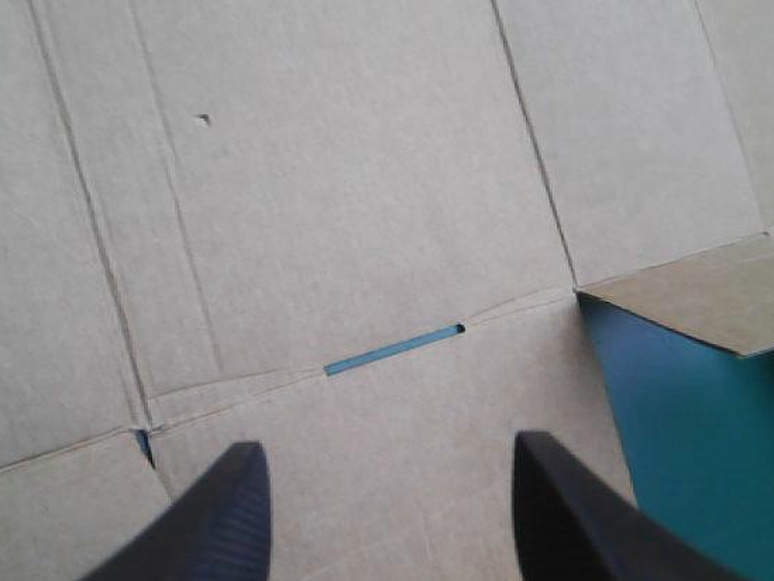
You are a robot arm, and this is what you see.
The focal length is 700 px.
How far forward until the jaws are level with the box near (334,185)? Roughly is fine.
0.15 metres.
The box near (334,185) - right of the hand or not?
No.
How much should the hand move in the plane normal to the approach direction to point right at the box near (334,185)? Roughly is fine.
Left by 0.02 metres, up by 0.02 metres.
